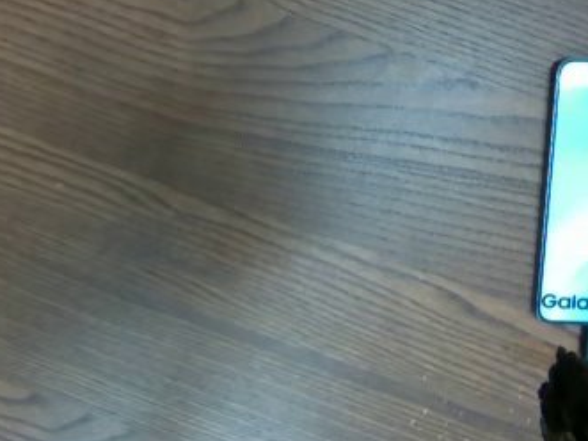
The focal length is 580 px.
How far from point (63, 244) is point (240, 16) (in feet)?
0.59

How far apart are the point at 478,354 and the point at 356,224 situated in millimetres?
113

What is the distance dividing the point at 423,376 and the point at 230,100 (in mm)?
211

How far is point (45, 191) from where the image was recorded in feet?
1.15

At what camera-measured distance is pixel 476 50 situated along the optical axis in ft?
1.14

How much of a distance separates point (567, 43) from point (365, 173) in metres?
0.14

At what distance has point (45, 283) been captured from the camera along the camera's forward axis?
36.1 centimetres

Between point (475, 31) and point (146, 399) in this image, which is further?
point (146, 399)

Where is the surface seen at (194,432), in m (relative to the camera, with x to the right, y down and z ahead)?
(-0.066, 0.139, 0.383)

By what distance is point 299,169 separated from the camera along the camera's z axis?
1.164ft

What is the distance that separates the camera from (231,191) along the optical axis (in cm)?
35.5

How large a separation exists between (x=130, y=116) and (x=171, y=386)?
0.18 metres

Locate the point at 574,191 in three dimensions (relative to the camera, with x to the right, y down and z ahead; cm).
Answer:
(16.4, -1.8, 35.6)

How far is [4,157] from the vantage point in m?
0.35

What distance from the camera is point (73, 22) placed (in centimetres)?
33.3

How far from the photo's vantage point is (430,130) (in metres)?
0.35

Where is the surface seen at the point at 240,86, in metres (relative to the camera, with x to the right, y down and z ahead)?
(-0.033, -0.081, 0.344)

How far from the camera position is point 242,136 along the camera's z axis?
0.35 meters

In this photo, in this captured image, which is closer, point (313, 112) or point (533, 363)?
point (313, 112)

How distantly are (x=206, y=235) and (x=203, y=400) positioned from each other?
11.0 centimetres
